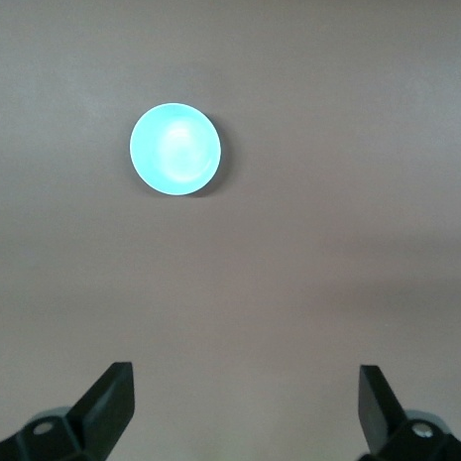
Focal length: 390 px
If the end effector should aim straight at the blue bowl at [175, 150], what in-plane move is needed?
left: 12.6 cm / up: 13.3 cm
The blue bowl — how far ahead of the fingertips along the approach axis?
40.0 cm
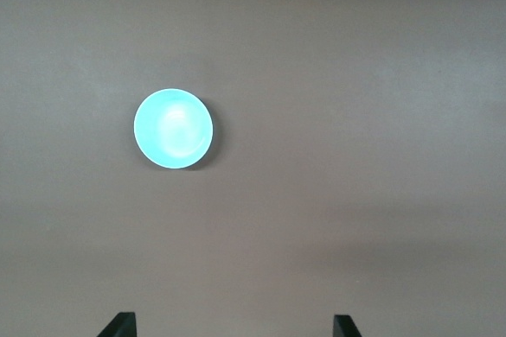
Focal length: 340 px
If the end effector should aim straight at the blue bowl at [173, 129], what in-plane move is needed?
left: 12.7 cm / up: 13.0 cm
The blue bowl — how far ahead of the fingertips along the approach axis?
40.2 cm
